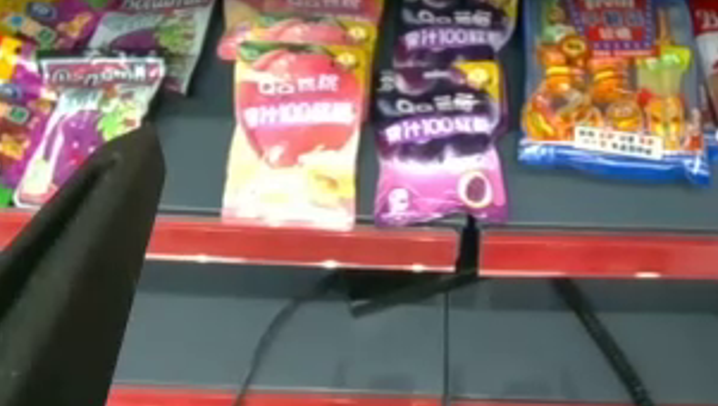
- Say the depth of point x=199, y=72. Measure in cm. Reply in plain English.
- Around 73.5 cm.
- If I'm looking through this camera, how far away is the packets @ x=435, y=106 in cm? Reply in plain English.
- Around 67.9 cm.
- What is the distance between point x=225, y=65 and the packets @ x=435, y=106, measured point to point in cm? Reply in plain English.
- My estimate is 20.5 cm.
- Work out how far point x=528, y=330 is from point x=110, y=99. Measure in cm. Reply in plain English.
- Somewhere around 59.1 cm.
